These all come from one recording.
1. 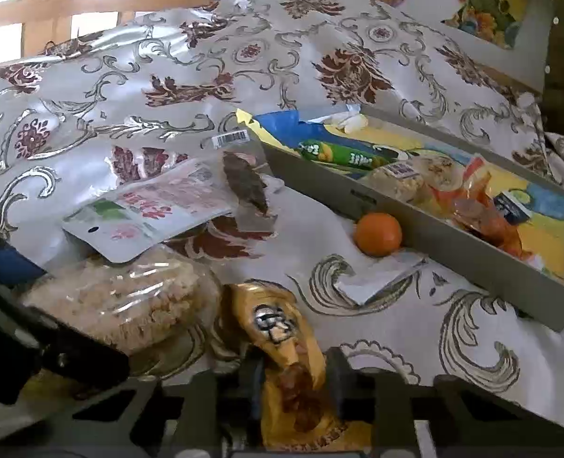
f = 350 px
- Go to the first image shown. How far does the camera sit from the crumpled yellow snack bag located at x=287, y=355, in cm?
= 11.4
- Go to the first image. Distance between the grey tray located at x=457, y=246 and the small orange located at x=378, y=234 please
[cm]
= 5.7
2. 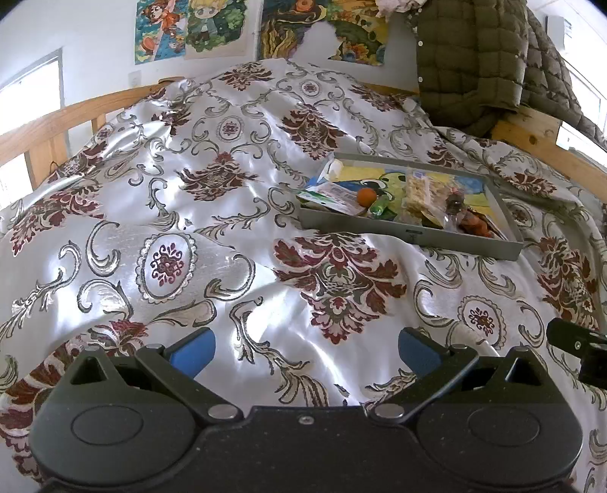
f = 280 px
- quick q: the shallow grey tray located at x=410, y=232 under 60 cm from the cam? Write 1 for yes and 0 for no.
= 1
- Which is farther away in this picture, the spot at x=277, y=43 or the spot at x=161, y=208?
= spot at x=277, y=43
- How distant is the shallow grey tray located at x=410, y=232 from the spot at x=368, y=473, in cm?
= 36.5
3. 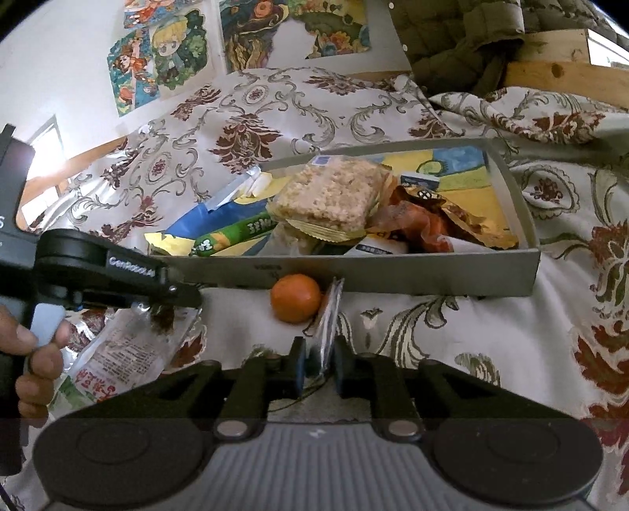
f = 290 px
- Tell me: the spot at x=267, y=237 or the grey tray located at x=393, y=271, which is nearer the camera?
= grey tray located at x=393, y=271
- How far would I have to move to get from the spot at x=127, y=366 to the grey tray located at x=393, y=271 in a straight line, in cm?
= 20.1
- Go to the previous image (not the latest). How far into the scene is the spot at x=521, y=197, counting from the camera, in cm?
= 43.3
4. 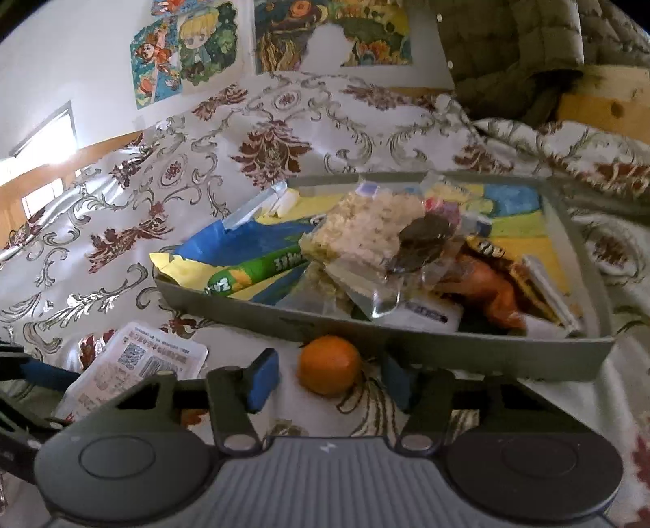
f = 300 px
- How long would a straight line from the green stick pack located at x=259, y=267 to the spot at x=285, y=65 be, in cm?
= 94.8
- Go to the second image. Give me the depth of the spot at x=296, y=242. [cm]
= 34.3
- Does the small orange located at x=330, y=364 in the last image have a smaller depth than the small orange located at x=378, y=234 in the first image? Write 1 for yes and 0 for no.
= 1
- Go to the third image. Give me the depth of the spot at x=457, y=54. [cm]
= 44.8
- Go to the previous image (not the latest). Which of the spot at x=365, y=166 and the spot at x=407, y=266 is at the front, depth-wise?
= spot at x=407, y=266
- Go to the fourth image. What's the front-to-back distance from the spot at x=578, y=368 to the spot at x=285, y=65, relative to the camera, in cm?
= 70.8
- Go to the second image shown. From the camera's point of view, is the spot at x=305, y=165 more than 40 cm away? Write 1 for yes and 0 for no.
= 1
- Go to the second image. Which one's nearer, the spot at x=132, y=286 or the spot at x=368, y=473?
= spot at x=368, y=473
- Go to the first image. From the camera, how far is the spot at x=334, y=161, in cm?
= 30.3
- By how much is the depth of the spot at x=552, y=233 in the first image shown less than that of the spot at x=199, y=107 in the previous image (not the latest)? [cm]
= 29.9
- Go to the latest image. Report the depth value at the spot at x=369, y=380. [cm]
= 15.4
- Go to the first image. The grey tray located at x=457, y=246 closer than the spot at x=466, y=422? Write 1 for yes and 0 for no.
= 0
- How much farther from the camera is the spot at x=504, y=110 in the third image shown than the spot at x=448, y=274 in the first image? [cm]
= 11.4
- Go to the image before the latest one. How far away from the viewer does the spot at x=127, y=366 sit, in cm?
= 17.7
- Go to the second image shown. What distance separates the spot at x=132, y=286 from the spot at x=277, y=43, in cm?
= 110.9
